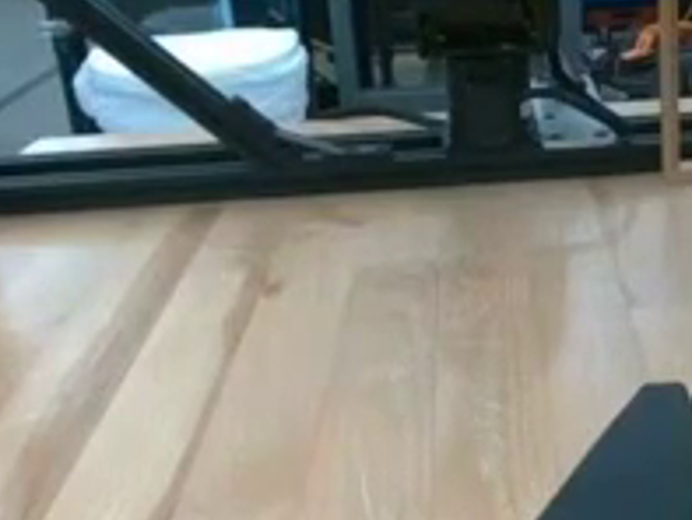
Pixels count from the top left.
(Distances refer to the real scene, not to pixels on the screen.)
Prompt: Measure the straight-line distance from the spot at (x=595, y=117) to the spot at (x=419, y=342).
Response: 30.5 cm

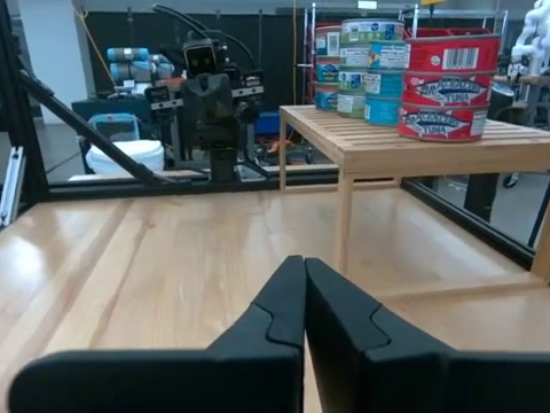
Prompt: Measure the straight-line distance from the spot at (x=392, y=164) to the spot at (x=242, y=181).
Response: 44.7 cm

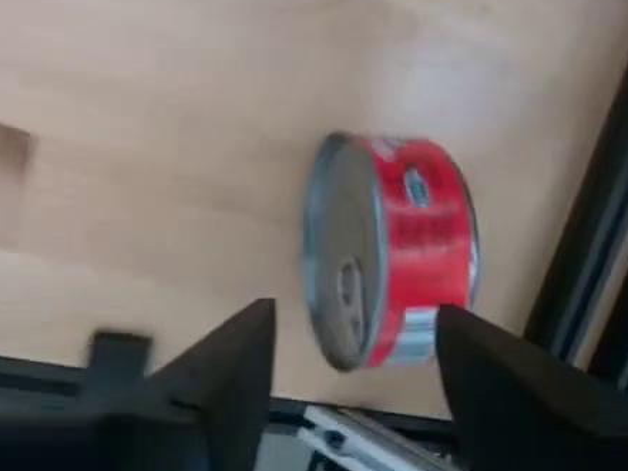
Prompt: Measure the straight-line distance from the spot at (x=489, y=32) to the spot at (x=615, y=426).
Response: 19.9 cm

